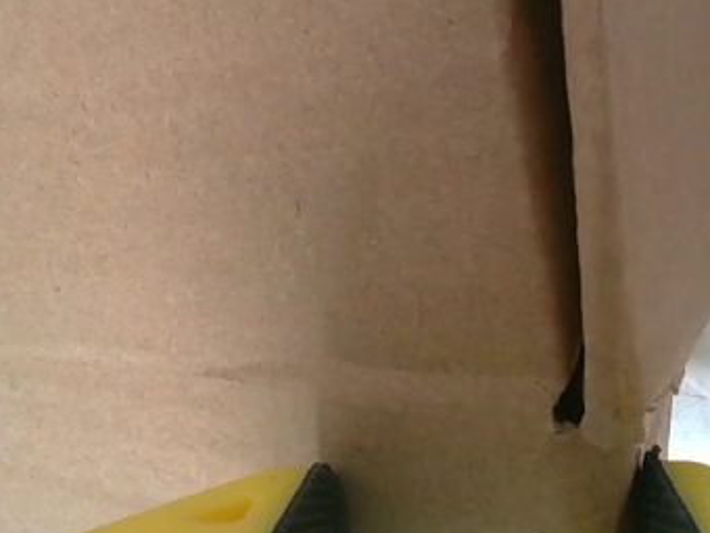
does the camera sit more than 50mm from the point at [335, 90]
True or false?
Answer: true
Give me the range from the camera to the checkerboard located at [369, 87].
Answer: No checkerboard in view, so I can't say.
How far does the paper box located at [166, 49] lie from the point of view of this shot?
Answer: 97mm
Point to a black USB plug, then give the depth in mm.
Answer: The camera can't see the black USB plug from here.
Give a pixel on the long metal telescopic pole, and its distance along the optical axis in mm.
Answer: I can't find the long metal telescopic pole in this picture.
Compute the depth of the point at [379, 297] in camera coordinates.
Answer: 92mm
